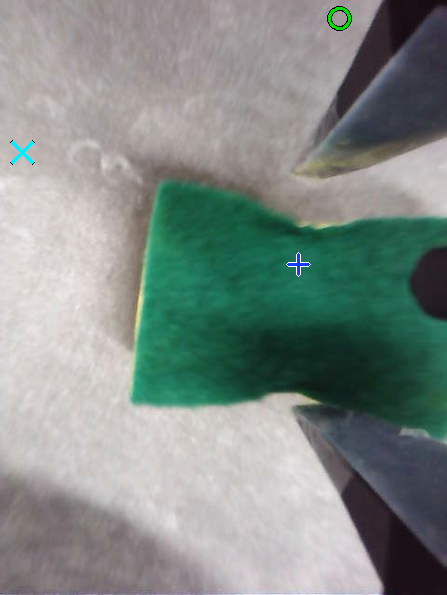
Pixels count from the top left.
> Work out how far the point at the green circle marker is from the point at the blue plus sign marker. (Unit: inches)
approx. 3.8 in
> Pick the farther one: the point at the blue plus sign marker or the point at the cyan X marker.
the point at the cyan X marker
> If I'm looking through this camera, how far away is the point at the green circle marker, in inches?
approx. 5.9 in
